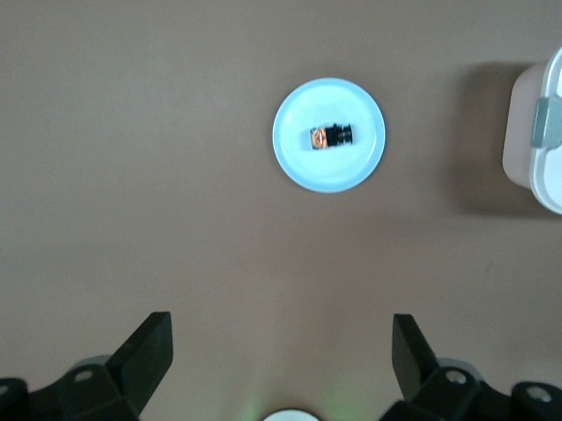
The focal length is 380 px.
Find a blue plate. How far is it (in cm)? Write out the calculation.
Position in the image: (325, 102)
Edge pixels: (328, 78), (328, 192)
Size in the image = 192 - 78 = 114 px
Physical size ~ 18.5 cm
Depth = focal length * physical size / size in the image = 380 * 18.5 / 114 = 61.7 cm
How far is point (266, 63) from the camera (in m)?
0.615
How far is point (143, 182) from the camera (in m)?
0.655
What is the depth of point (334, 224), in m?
0.660
